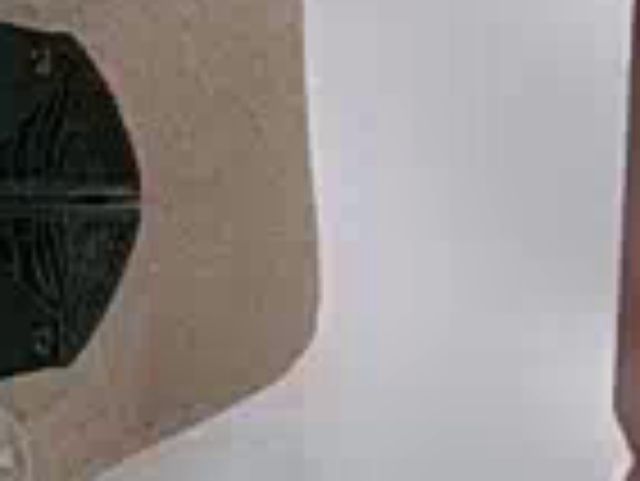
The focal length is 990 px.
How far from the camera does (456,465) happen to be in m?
0.607

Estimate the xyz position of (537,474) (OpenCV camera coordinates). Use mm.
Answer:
(162, 172, 716)

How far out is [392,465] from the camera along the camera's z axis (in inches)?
21.62

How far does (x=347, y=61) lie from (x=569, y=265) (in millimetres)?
293

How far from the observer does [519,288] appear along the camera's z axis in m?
0.599

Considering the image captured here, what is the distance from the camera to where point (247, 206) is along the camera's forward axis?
13.59 inches

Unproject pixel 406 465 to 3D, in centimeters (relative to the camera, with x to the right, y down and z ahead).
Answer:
(5.1, 12.7, 56.1)

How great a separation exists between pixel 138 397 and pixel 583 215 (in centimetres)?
38.6

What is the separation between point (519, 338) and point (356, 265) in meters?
0.197

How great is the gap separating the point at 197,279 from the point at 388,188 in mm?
148

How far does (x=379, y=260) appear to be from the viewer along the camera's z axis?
1.569 ft

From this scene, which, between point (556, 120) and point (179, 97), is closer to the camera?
point (179, 97)

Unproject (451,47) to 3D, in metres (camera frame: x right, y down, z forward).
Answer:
(0.064, -0.093, 0.469)

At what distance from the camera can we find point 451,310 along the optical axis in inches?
21.48

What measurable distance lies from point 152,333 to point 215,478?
0.124 metres

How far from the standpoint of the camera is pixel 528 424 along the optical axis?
673 millimetres

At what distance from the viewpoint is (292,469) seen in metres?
0.479

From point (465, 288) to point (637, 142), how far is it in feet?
8.085

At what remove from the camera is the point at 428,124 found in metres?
0.473

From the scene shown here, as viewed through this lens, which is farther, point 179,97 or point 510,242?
point 510,242
